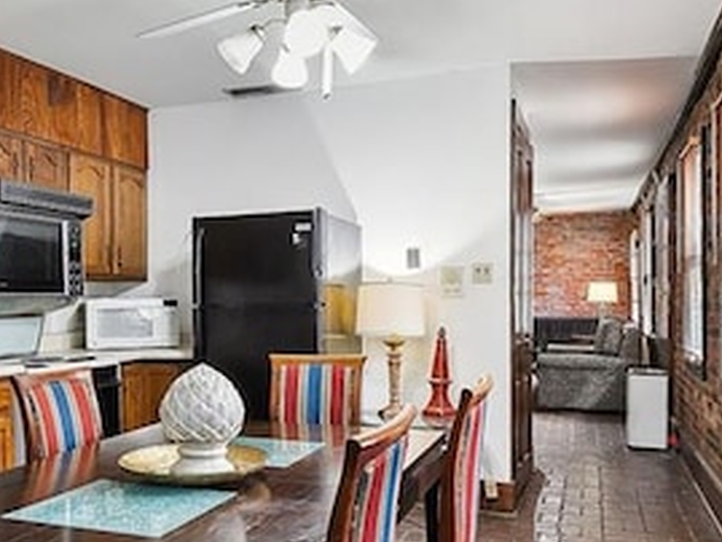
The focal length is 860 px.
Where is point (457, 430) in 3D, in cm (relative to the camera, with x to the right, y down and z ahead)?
(22, 39, 215)

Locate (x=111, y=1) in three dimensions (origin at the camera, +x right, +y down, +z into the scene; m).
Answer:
(-1.09, -1.17, 3.63)

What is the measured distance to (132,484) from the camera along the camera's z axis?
2131 millimetres

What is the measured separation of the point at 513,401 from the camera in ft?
16.4

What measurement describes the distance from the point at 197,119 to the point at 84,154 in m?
0.89

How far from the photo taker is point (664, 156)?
7709 millimetres

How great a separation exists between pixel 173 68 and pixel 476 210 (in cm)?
188

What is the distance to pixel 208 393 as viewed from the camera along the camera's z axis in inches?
84.8

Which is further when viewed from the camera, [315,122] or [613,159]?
[613,159]

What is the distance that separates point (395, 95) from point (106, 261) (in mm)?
2014

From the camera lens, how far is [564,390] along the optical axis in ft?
30.0

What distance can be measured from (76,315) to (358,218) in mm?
1869

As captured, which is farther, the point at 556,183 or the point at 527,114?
the point at 556,183

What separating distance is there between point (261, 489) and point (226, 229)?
283 cm

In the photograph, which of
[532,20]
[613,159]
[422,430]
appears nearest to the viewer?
[422,430]

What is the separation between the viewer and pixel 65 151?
4.80 m

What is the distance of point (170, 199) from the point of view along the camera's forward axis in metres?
5.64

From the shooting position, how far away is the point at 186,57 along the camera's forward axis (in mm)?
4487

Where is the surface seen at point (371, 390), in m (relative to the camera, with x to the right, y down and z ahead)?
(0.04, 0.71, 5.17)

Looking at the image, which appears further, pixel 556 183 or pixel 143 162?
pixel 556 183

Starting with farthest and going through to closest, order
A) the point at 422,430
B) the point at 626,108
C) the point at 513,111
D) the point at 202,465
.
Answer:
1. the point at 626,108
2. the point at 513,111
3. the point at 422,430
4. the point at 202,465

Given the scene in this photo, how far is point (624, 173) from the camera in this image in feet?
29.6

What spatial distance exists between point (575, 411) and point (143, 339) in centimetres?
548
